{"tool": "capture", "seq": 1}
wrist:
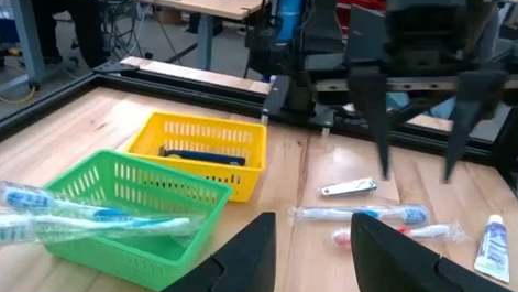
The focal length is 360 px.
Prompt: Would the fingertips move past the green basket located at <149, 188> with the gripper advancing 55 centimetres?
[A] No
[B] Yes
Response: B

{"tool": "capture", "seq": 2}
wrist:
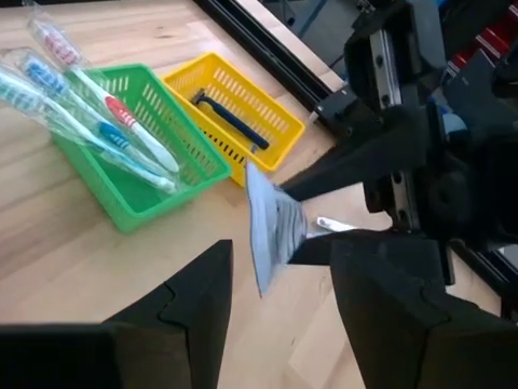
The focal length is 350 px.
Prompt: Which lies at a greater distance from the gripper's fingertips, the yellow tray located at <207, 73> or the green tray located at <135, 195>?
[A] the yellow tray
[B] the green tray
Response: A

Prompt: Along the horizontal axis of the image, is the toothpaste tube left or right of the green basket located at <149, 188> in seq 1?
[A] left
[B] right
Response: B

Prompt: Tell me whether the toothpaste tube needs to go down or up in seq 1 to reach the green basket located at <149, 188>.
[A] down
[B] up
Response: B

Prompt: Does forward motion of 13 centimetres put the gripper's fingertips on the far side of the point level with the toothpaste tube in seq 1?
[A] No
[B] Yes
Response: A

